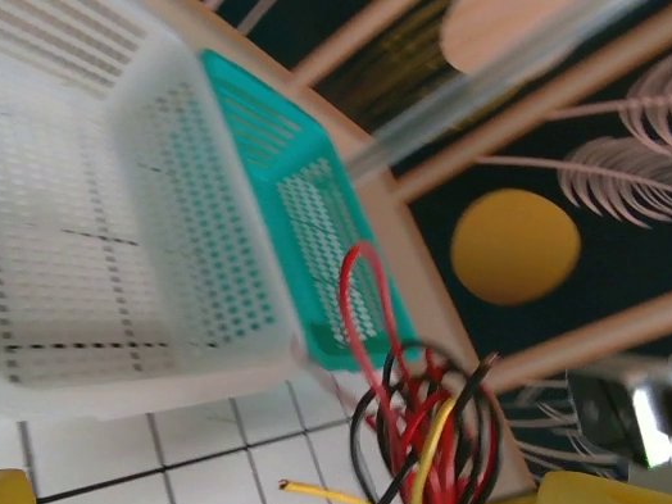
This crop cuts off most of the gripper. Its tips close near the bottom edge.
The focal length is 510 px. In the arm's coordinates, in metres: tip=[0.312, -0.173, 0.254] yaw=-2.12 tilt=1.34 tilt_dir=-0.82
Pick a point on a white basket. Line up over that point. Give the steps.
White basket: at (103, 275)
Spot straight below the gripper: below the picture
Offset right in the picture ≈ 0.048 m
Offset up in the picture ≈ 0.260 m
Picture right, in the arm's axes = (cos(yaw), sin(yaw)) = (cos(-2.12), sin(-2.12)) = (-0.522, -0.853)
Picture up, in the arm's axes = (-sin(yaw), cos(yaw)) = (0.853, -0.522)
Move = offset right × picture right + offset up × picture up = 0.048 × (-0.522, -0.853) + 0.260 × (0.853, -0.522) = (0.197, -0.177) m
Target = tip + move = (0.312, -0.173) + (0.197, -0.177) = (0.509, -0.350) m
Length of the move = √(0.197² + (-0.177)²) = 0.265 m
Already lined up (within 0.02 m)? 0.265 ≥ 0.02, so no
